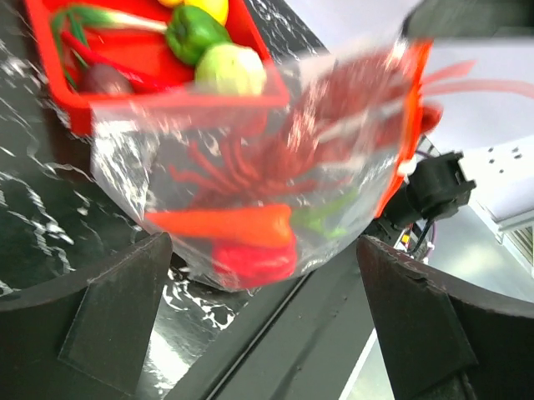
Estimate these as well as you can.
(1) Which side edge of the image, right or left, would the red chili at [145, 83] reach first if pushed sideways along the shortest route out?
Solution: Left.
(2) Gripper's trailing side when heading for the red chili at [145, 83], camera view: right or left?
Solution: Right.
